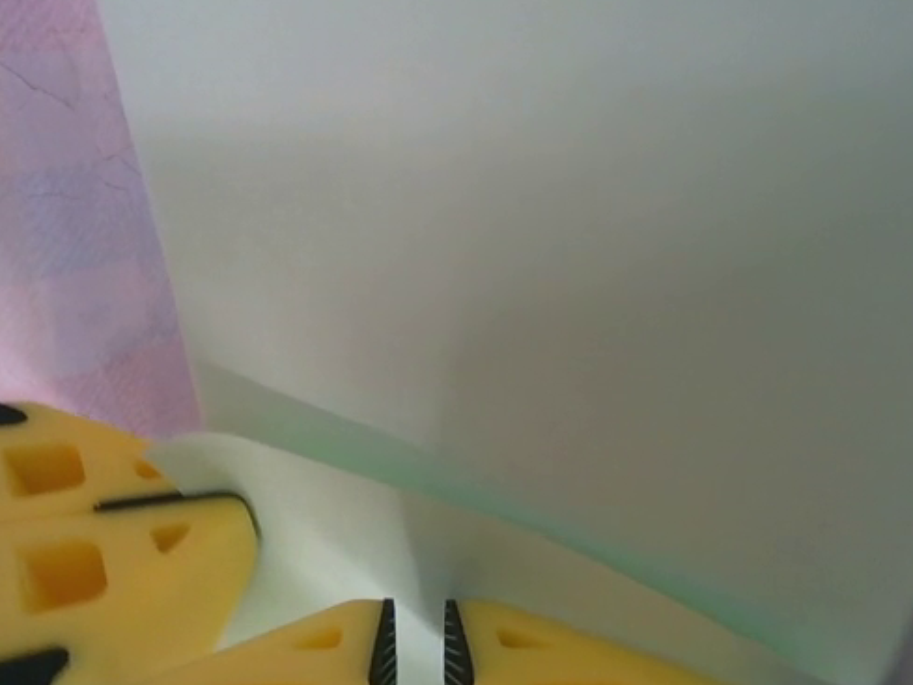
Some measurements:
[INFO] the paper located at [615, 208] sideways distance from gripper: 1.7 centimetres to the right
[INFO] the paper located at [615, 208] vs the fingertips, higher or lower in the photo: higher
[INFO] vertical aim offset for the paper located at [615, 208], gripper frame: 5.6 centimetres up
